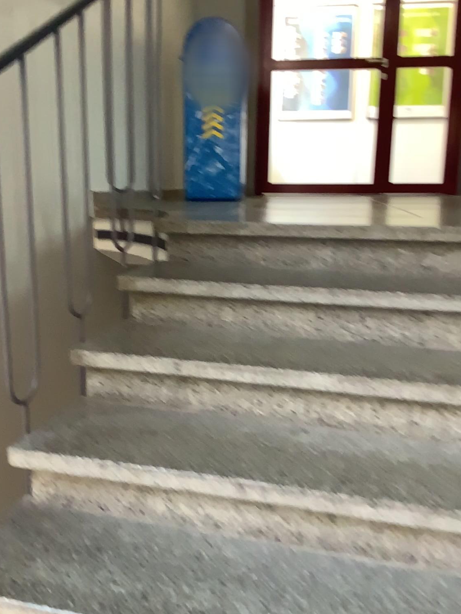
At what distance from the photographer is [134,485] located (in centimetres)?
151

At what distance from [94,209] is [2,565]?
1426 millimetres

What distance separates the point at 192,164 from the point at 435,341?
281cm

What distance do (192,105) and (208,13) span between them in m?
0.85

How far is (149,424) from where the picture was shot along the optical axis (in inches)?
67.0

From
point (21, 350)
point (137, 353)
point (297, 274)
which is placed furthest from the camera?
point (21, 350)

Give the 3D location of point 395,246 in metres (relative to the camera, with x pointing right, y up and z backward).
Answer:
(0.54, 0.20, -2.16)

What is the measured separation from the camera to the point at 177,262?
2.29m

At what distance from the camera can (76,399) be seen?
6.27 feet

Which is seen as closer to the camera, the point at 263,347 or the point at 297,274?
the point at 263,347

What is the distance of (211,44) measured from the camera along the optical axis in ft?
13.2

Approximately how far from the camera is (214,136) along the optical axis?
412cm

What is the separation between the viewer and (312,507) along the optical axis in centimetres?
141

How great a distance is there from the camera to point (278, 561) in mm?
1383

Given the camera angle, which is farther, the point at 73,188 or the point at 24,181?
the point at 73,188

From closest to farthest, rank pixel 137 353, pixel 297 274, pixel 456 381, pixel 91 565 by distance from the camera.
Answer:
pixel 91 565 < pixel 456 381 < pixel 137 353 < pixel 297 274

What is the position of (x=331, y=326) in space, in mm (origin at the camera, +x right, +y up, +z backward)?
(296, -57, -1932)

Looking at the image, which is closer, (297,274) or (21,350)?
(297,274)

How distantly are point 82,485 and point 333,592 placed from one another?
66 cm

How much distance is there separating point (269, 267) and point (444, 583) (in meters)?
1.15

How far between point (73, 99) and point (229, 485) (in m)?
1.95

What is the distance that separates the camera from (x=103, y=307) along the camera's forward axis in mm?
2824

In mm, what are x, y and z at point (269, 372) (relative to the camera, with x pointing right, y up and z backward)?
(102, -170, -1701)
